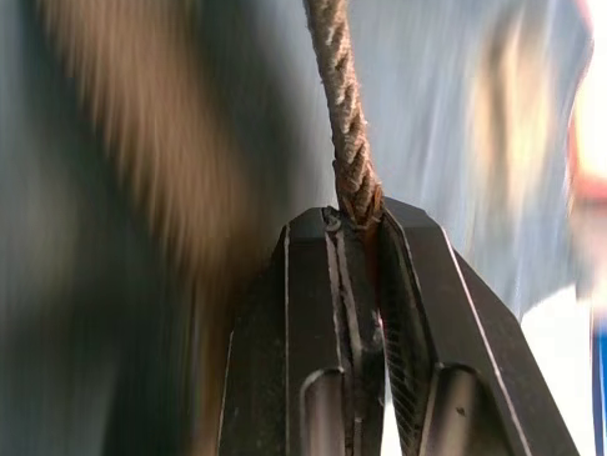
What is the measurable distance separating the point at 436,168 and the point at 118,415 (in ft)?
0.535

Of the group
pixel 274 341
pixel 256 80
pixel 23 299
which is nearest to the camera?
pixel 274 341

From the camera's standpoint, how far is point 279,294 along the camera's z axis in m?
0.066

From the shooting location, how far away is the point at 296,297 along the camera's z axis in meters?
0.065

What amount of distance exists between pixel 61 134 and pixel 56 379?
0.144ft

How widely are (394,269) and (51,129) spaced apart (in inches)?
2.58

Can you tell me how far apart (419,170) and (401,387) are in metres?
0.145

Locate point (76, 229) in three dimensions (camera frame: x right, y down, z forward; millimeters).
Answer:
(-41, 0, 91)

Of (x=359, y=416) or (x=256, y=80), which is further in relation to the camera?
(x=256, y=80)

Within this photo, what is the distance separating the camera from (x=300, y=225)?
78mm

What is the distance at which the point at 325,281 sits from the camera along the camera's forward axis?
66 mm

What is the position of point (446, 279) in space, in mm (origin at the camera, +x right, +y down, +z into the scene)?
(19, 7, 66)

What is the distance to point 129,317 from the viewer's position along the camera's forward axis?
0.313 ft

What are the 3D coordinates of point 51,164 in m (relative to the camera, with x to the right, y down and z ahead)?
(-0.045, -0.012, 0.089)

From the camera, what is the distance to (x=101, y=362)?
0.093 m

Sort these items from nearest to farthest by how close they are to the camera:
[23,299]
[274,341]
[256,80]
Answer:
[274,341], [23,299], [256,80]

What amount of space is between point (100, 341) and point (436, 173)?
16.1 cm

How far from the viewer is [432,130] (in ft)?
0.690

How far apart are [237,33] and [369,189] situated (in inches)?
2.53

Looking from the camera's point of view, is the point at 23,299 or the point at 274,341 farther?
the point at 23,299

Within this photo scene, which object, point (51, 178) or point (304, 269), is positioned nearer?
point (304, 269)

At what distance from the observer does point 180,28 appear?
4.28 inches

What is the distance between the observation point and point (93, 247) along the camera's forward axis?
0.301 ft
